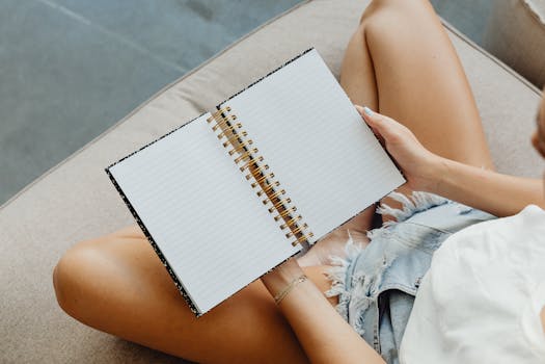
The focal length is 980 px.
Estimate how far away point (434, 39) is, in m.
1.410
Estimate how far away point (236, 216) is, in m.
1.194
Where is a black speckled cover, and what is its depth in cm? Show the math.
Location: (141, 223)
Edge pixels: (154, 250), (311, 48)
Size in the image = √((311 - 154)² + (250 - 48)²) = 256 px
Physical size ≈ 30.6 cm
Distance from the camera = focal length · physical size / size in the image = 980 · 30.6 / 256 = 117.1 cm
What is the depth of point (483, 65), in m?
1.618
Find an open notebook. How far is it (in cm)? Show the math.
Location: (253, 180)
Edge pixels: (150, 240), (361, 120)
Size in the image = √((361 - 150)² + (240 - 120)²) = 243 px
Physical size ≈ 30.2 cm
Distance from the camera = focal length · physical size / size in the image = 980 · 30.2 / 243 = 121.8 cm
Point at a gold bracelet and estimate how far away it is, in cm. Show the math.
Location: (289, 288)
Edge pixels: (274, 302), (304, 275)
Size in the image = √((304 - 274)² + (302 - 275)²) = 40 px
Physical size ≈ 5.2 cm
Distance from the camera = focal length · physical size / size in the image = 980 · 5.2 / 40 = 127.4 cm
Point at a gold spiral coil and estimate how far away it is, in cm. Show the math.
Location: (259, 174)
Edge pixels: (216, 111), (305, 243)
Size in the image = √((305 - 216)² + (243 - 111)²) = 159 px
Physical size ≈ 19.8 cm
Distance from the camera = focal length · physical size / size in the image = 980 · 19.8 / 159 = 122.0 cm
